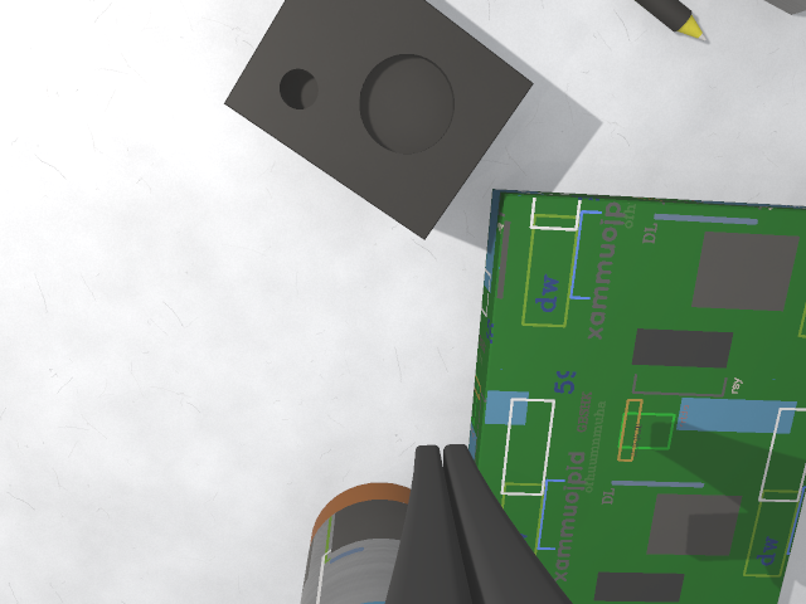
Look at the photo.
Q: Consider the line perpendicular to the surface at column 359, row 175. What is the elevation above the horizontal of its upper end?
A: 90°.
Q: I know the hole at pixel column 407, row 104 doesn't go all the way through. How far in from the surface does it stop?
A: 4 mm.
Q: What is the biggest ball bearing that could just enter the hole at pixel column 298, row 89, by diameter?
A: 13 mm.
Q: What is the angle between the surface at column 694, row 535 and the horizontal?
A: 0°.
